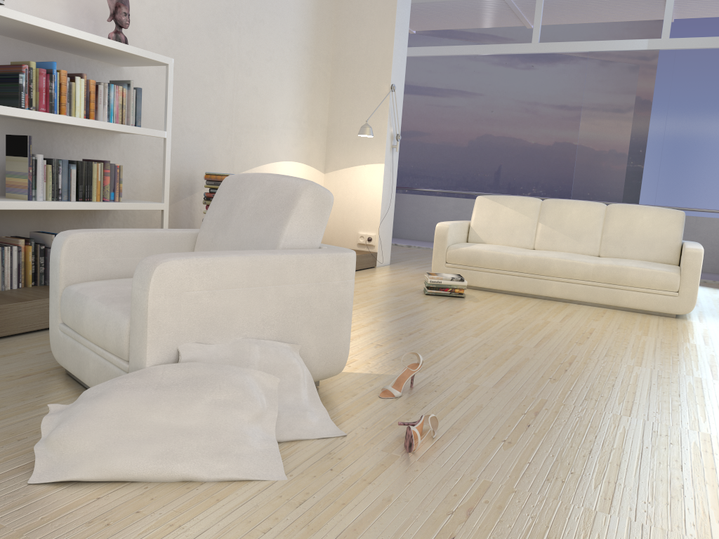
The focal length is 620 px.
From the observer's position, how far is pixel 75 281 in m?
2.48

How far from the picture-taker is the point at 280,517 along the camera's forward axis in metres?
1.55

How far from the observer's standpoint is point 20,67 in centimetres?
319

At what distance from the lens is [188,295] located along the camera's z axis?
1965 mm

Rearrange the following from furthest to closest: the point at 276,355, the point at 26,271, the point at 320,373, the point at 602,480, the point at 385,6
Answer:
the point at 385,6 > the point at 26,271 > the point at 320,373 > the point at 276,355 > the point at 602,480

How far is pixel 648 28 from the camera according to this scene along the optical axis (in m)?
14.3

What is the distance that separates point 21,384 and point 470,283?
3.95 m

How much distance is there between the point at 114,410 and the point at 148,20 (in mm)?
3472

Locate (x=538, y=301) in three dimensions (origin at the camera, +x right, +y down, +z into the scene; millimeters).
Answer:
(1493, 266, 5181)

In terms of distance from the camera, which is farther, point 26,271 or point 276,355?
point 26,271

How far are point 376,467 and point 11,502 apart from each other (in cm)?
97

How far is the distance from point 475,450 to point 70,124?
9.00 feet

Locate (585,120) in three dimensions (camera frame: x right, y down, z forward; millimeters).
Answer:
(2891, -1911, 7975)

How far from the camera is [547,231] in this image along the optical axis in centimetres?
577

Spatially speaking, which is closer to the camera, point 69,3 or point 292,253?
point 292,253

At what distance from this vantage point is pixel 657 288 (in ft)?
16.0

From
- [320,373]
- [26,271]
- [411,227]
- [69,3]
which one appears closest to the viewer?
[320,373]

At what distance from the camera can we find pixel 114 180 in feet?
12.4

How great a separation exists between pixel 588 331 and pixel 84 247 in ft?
10.2

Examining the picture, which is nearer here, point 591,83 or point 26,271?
point 26,271

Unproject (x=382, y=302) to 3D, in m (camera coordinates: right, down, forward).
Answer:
(0.17, 0.24, 4.61)

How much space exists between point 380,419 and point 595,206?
4.14 metres

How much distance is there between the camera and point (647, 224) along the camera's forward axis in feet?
17.8
